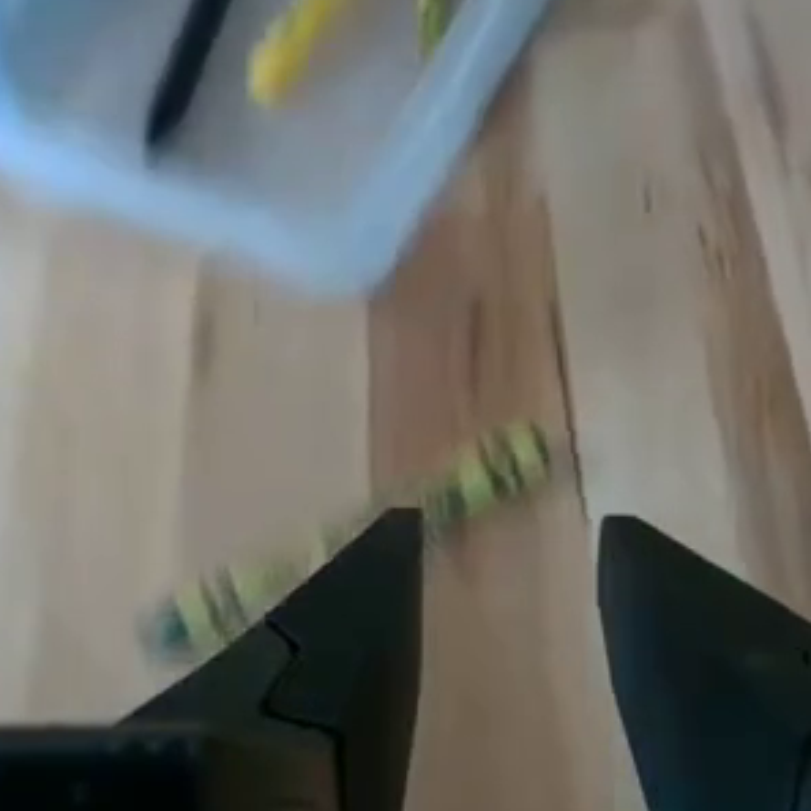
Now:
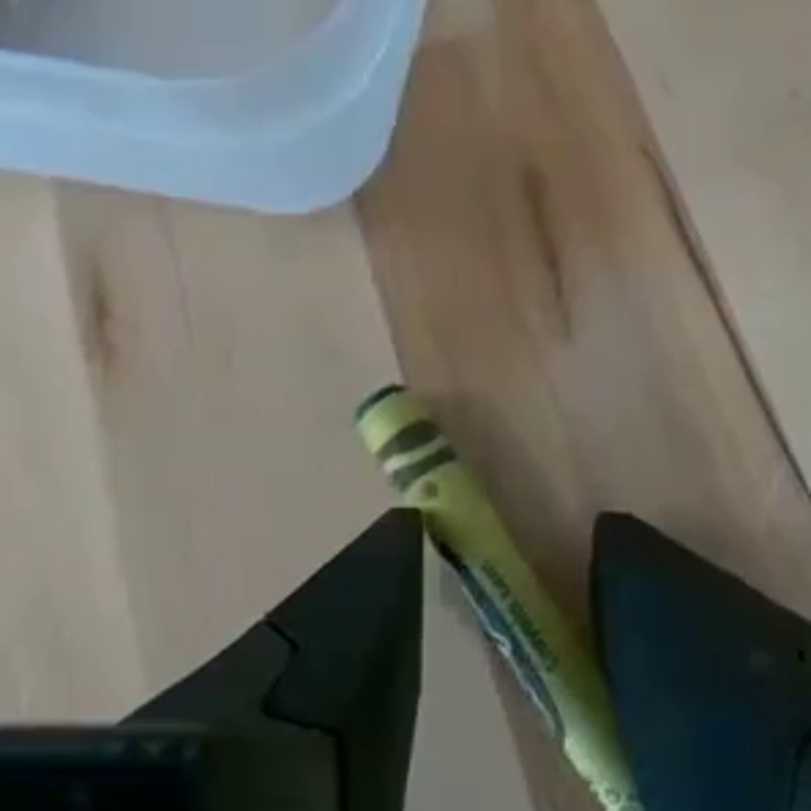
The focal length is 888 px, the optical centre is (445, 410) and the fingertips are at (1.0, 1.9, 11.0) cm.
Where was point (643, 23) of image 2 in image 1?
[572, 226]
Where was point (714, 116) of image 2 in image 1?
[598, 287]
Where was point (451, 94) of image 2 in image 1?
[442, 248]
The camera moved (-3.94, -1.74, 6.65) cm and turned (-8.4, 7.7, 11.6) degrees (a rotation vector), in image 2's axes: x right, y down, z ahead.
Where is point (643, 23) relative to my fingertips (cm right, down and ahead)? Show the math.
Same point in image 1: (572, 226)
Lens distortion: small
Without the rotation = (572, 226) rotated by (8.4, -7.7, -11.6) degrees = (401, 77)
Disparity in x = 401 - 643 = -242 px
Pixels from centre = 401 - 445 = -44 px
Depth = (focal length * move right - pixels from centre * move ahead) / disparity = (888 * (-3.94) - (-44) * 6.65) / (-242) = (-3498.72 - (-292.6)) / (-242) = -3206.12 / (-242) = 13.2 cm
Right of the camera = (x - centre x) * depth / focal length = (643 - 445) * 13.2 / 888 = 2.9 cm
Down from the camera = (y - centre y) * depth / focal length = (23 - 410) * 13.2 / 888 = -5.8 cm
Offset = (right, down, depth) - fingertips = (2.9, -5.8, 13.2) - (1.0, 1.9, 11.0) = (1.9, -7.7, 2.2) cm
If I closed now, would that point be between the fingertips? no
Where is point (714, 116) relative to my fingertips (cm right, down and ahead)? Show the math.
Same point in image 1: (598, 287)
Lens distortion: small
Without the rotation = (598, 287) rotated by (8.4, -7.7, -11.6) degrees = (439, 136)
Disparity in x = 439 - 714 = -275 px
Pixels from centre = 439 - 445 = -6 px
Depth = (focal length * move right - pixels from centre * move ahead) / disparity = (888 * (-3.94) - (-6) * 6.65) / (-275) = (-3498.72 - (-39.9)) / (-275) = -3458.82 / (-275) = 12.6 cm
Right of the camera = (x - centre x) * depth / focal length = (714 - 445) * 12.6 / 888 = 3.8 cm
Down from the camera = (y - centre y) * depth / focal length = (116 - 410) * 12.6 / 888 = -4.2 cm
Offset = (right, down, depth) - fingertips = (3.8, -4.2, 12.6) - (1.0, 1.9, 11.0) = (2.8, -6.1, 1.6) cm
If I closed now, would that point be between the fingertips? no
